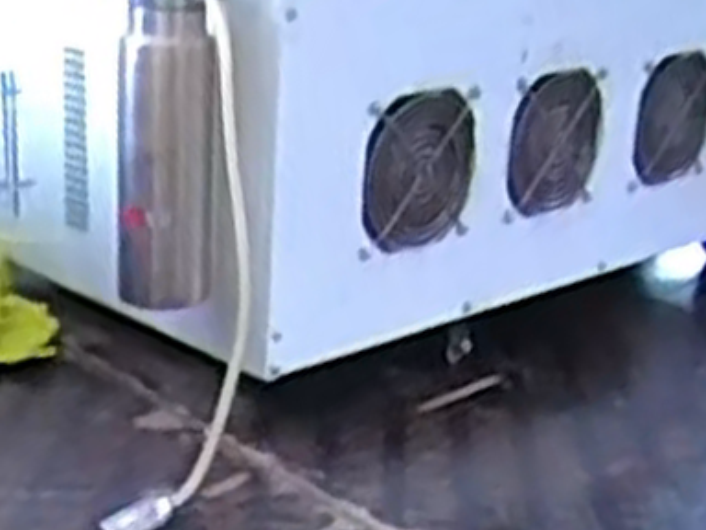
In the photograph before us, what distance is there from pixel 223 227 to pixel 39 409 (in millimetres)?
194

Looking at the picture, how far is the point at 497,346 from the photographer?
3.965ft

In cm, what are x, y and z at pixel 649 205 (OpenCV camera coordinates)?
(25.2, -5.1, 125.0)

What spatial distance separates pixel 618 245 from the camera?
4.055ft

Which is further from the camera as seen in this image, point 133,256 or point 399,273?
point 399,273

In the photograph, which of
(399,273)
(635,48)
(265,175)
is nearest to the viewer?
(265,175)

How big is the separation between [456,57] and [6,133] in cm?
35.9

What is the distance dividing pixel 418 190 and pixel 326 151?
3.79 inches

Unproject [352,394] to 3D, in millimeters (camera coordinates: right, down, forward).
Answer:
(-1, 96, 1089)

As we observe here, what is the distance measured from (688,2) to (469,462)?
451 millimetres

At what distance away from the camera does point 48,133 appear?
109.9cm

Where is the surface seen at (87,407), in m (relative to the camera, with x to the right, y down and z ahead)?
(-0.185, 0.099, 1.018)

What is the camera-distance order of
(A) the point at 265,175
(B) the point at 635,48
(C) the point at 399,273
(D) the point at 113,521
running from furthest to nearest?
1. (B) the point at 635,48
2. (C) the point at 399,273
3. (A) the point at 265,175
4. (D) the point at 113,521

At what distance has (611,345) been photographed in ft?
4.059

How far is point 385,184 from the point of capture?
1008 mm

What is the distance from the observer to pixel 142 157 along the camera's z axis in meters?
0.925

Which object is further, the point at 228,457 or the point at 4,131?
the point at 4,131

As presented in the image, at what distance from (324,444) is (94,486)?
6.78 inches

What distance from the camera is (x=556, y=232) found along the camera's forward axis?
115.1 centimetres

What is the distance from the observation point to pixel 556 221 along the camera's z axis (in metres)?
1.147

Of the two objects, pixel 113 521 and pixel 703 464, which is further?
pixel 703 464

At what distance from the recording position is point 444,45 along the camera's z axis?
1.001m

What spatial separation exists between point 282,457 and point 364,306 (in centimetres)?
13.3
